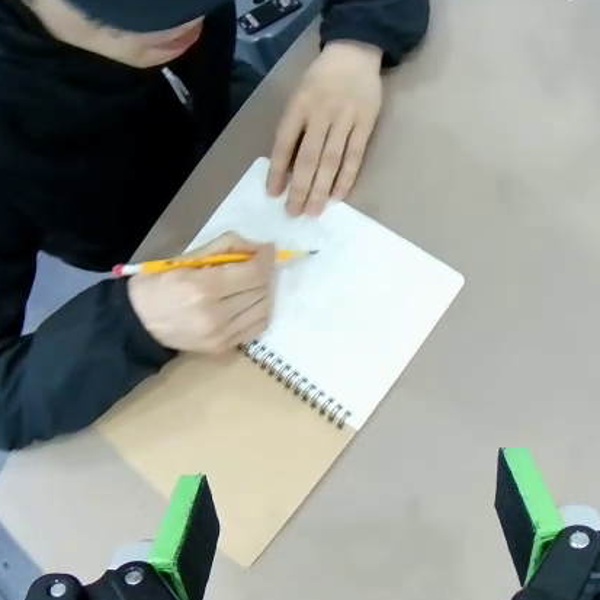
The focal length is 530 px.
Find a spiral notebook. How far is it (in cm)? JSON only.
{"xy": [359, 304], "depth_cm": 40.0}
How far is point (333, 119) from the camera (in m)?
0.398
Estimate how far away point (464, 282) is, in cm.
38.6
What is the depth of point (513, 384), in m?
0.361
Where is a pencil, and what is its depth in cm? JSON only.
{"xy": [182, 263], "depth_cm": 37.1}
